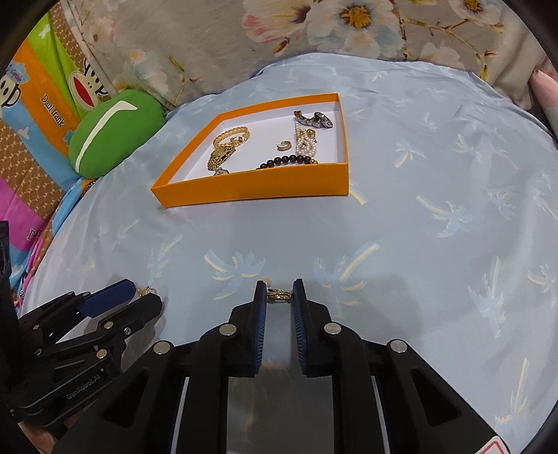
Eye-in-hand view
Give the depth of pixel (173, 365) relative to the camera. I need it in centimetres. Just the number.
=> 6.1
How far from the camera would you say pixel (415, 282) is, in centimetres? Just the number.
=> 11.1
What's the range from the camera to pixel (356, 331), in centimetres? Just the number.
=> 10.5
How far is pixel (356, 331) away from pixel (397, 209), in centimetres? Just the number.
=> 9.8
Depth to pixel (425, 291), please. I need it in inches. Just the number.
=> 4.1
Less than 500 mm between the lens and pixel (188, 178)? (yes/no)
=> Yes.
